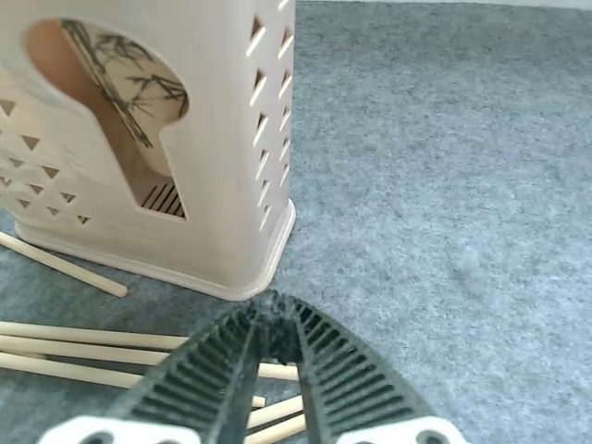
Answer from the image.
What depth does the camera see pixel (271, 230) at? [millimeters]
198 mm
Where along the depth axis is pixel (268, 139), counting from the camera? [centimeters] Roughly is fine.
15 cm
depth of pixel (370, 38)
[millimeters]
359 mm
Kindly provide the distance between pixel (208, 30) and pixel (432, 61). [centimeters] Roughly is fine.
28 cm
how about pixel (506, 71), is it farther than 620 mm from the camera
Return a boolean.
false
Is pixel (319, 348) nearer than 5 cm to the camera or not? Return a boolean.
false
